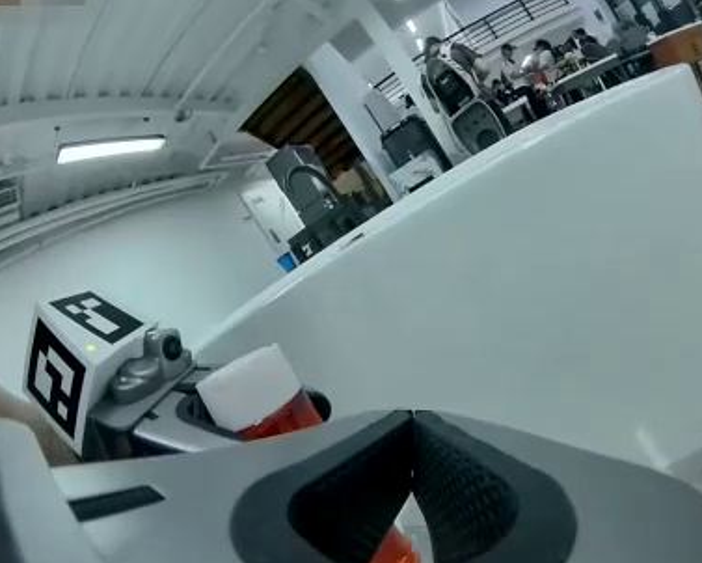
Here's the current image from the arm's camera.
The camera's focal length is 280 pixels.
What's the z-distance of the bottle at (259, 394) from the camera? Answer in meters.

Approx. 0.144 meters.

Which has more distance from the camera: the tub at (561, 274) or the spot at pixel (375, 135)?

The spot at pixel (375, 135).

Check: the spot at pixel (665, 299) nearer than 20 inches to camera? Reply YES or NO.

YES.

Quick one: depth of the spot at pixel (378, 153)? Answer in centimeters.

Approx. 344.2 centimeters.

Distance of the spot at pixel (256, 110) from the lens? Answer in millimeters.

Approx. 3748 millimeters.

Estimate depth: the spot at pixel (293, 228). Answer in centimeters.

Approx. 579.1 centimeters.

